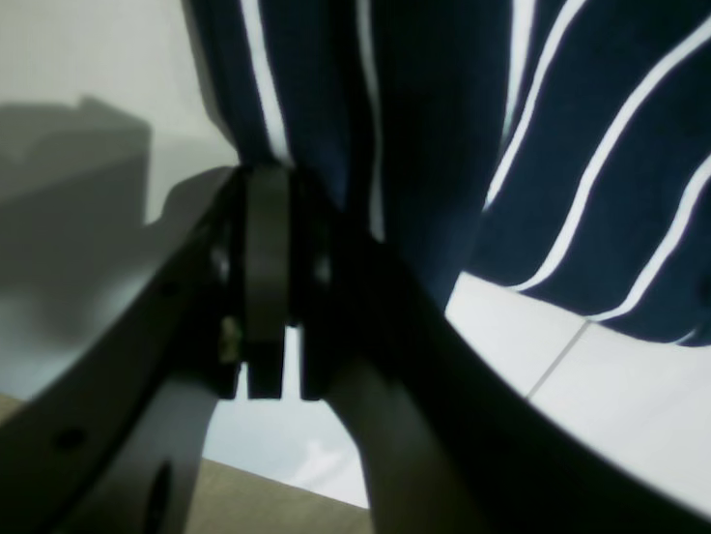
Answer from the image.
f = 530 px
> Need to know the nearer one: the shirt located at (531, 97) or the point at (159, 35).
point at (159, 35)
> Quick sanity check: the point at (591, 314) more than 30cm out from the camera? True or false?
false
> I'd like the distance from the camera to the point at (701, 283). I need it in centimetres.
15.3
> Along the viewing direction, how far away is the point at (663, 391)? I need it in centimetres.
16.7
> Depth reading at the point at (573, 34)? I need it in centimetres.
11.4
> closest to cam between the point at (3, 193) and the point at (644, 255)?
point at (3, 193)
